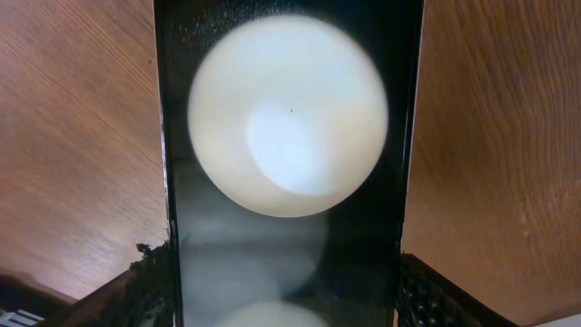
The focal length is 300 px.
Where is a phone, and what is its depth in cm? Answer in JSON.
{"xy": [307, 268], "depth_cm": 8.9}
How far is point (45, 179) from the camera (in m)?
0.244
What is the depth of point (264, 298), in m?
0.092
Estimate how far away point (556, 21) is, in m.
0.186
